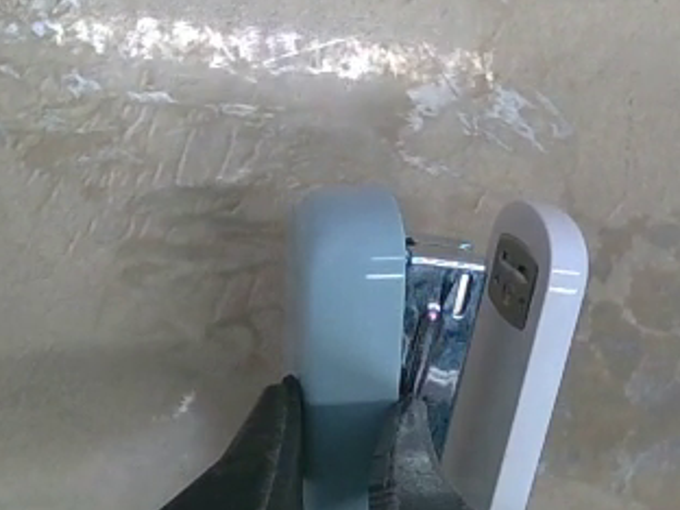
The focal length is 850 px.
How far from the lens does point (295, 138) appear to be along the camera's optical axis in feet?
0.624

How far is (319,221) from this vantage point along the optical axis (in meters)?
0.138

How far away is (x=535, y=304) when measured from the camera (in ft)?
0.468

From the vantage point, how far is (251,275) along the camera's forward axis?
0.631 ft

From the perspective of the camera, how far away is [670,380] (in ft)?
0.785

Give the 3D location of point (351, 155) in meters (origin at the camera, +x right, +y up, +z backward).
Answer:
(0.003, 0.023, -0.196)

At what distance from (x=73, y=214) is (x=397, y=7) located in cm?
8.4

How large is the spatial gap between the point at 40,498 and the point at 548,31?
15.9cm

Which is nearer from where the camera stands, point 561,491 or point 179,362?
point 179,362

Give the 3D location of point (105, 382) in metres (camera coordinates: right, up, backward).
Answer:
(-0.050, -0.027, -0.185)

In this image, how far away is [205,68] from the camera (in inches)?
7.14

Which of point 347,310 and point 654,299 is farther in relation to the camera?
point 654,299

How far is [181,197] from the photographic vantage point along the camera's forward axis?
0.604 ft

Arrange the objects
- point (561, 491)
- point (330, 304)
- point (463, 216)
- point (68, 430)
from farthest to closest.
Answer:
1. point (561, 491)
2. point (463, 216)
3. point (68, 430)
4. point (330, 304)

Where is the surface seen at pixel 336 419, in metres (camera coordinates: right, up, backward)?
(0.000, -0.027, -0.142)

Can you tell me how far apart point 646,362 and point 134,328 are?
0.141 meters

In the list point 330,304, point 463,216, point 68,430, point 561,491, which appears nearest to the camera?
point 330,304

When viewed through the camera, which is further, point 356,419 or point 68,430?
point 68,430

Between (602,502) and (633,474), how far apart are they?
0.041 ft

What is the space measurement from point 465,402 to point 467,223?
6.3 centimetres

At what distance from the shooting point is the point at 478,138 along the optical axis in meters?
0.206

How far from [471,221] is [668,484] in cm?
10.8

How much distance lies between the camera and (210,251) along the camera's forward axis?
188mm
